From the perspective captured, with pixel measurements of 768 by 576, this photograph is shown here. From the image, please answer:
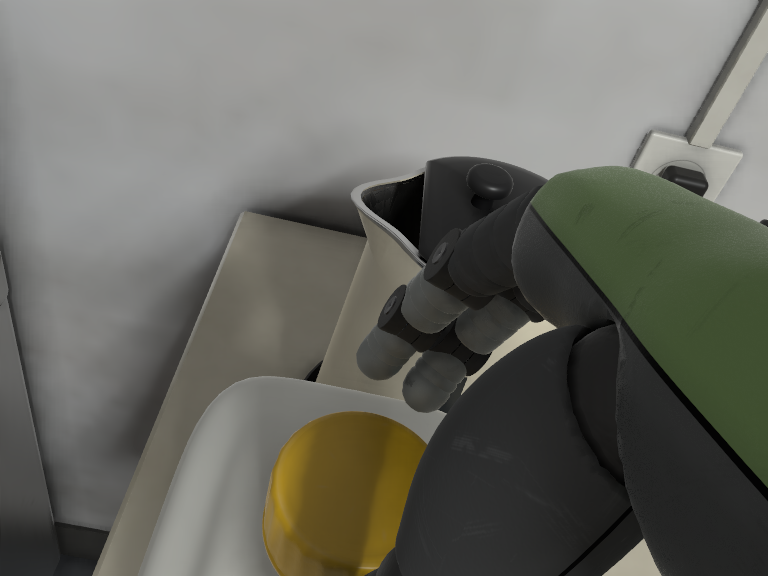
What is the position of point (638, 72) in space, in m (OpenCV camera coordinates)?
(0.206, -0.175, 0.574)

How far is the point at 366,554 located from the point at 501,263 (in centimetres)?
7.5

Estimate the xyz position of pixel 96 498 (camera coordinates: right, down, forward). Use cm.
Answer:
(-44.5, 32.6, 109.5)

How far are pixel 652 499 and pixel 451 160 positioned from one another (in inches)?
13.61

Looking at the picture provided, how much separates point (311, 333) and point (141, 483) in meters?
0.183

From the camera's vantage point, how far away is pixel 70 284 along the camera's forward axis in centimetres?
79.1

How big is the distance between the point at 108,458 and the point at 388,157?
65.6 centimetres

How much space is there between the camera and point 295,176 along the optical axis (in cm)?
67.0

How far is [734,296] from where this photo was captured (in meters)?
0.072

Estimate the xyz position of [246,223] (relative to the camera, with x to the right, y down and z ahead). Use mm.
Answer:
(-130, -61, 671)

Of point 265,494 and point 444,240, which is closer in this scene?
point 444,240

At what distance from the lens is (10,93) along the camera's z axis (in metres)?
0.637

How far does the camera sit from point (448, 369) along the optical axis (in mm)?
204

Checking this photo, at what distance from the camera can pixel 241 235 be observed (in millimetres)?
657

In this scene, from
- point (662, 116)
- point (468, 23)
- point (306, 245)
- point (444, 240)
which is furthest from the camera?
point (306, 245)

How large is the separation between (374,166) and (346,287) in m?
0.116

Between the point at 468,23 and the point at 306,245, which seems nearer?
the point at 468,23

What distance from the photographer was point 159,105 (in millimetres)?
632

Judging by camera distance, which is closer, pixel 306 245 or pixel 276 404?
pixel 276 404

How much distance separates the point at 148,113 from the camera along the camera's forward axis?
0.639m

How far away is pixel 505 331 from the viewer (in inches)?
7.73

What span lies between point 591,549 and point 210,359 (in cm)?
48.3

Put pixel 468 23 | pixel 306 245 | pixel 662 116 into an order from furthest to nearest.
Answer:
pixel 306 245, pixel 662 116, pixel 468 23
